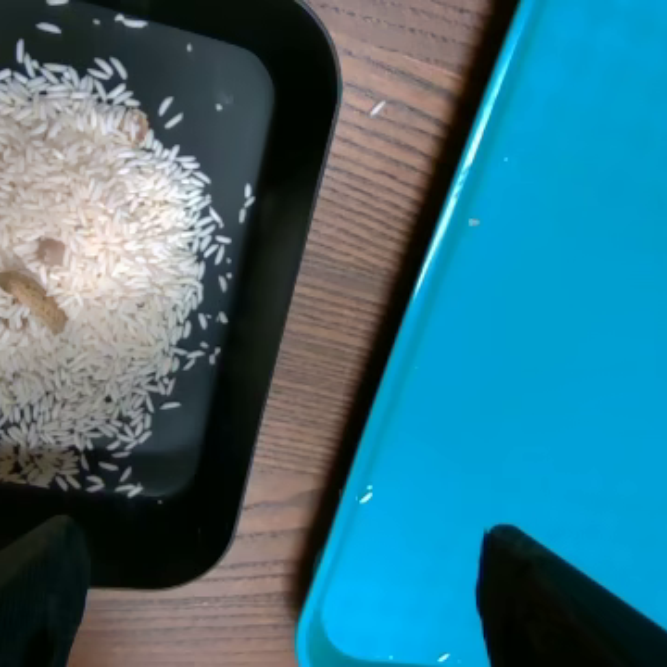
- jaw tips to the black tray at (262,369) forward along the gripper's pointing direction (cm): 10.2
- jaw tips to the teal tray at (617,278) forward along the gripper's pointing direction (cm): 16.4
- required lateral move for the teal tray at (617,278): right
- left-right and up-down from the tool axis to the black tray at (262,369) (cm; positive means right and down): -0.7, 2.5
